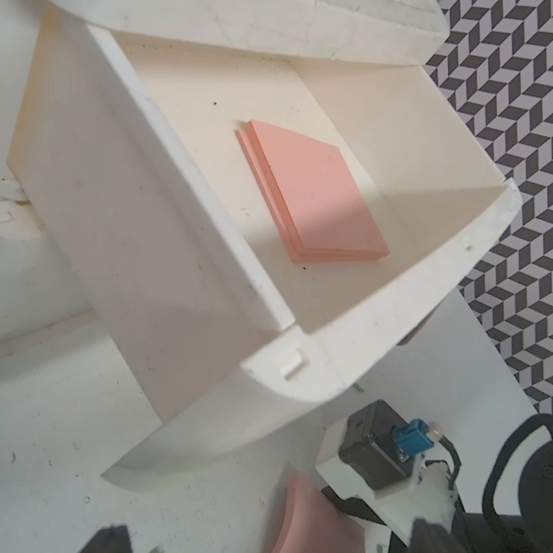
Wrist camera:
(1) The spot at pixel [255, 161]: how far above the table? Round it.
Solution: It's 7 in up.
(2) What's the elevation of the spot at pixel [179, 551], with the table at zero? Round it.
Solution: Its height is 0 in.
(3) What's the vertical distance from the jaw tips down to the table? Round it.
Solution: The drop is 8 in.
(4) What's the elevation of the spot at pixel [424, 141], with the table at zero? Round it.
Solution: It's 8 in up.
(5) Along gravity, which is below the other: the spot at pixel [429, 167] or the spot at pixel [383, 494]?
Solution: The spot at pixel [383, 494] is lower.
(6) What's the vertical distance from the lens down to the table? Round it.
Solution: The camera is at 11 in.
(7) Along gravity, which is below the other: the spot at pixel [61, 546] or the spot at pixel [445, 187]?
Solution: It's the spot at pixel [61, 546].
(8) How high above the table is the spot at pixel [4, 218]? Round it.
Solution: Its height is 6 in.
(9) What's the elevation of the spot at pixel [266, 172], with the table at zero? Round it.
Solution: Its height is 7 in.
